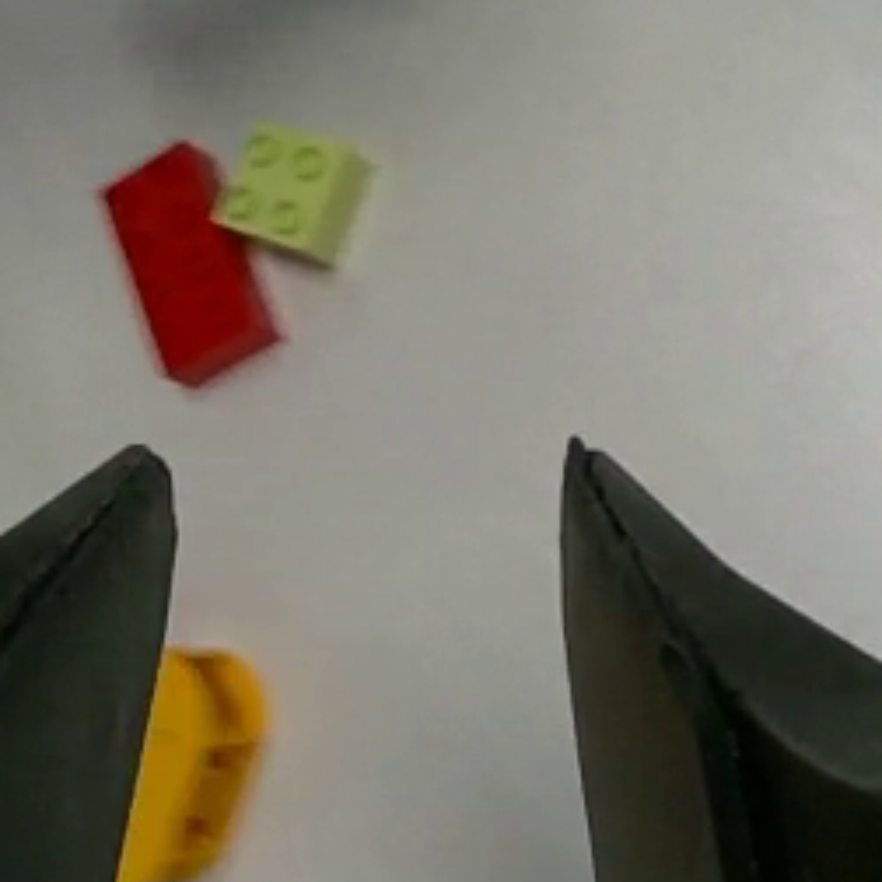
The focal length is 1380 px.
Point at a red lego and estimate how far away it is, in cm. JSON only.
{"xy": [194, 278], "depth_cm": 38.3}
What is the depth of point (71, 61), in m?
0.44
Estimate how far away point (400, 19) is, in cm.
39.8
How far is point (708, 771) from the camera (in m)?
0.07
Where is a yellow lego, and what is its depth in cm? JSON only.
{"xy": [208, 705], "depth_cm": 34.4}
